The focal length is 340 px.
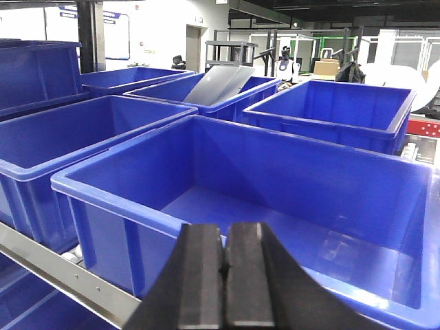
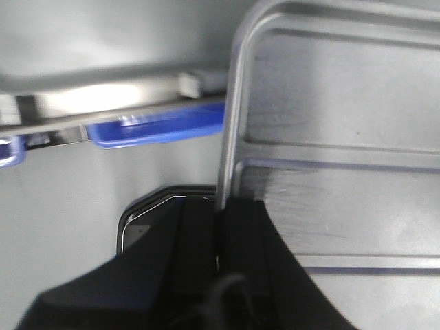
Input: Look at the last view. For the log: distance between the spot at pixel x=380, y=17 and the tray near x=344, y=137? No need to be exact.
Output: Approximately 2 inches.
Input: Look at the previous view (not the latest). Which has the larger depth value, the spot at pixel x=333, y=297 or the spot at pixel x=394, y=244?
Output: The spot at pixel x=394, y=244.
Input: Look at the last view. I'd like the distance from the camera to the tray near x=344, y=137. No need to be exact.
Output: Approximately 5 inches.
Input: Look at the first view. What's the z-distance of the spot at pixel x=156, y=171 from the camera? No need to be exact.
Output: Approximately 26 inches.
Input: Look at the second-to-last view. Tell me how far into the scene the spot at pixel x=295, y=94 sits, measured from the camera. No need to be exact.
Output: Approximately 43 inches.
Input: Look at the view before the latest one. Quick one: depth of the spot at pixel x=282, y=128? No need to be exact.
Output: Approximately 30 inches.
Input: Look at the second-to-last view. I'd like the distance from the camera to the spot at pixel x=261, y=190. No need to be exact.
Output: Approximately 28 inches.
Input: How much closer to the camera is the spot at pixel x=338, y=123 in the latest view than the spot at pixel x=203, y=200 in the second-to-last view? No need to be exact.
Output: 24 inches.
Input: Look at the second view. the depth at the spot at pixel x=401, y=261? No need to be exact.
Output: Approximately 6 inches.
